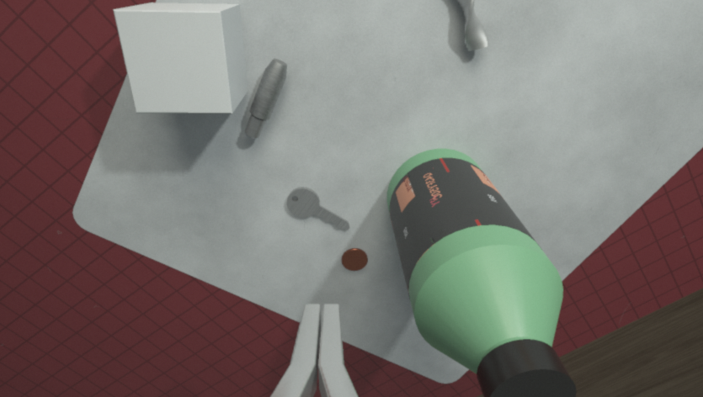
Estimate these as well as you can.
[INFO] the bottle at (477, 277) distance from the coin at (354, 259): 14.0 centimeters.
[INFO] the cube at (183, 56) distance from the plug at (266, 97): 5.2 centimeters.
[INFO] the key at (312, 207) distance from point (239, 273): 7.6 centimeters.
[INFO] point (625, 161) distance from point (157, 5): 28.4 centimeters.
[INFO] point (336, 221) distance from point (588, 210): 17.0 centimeters.
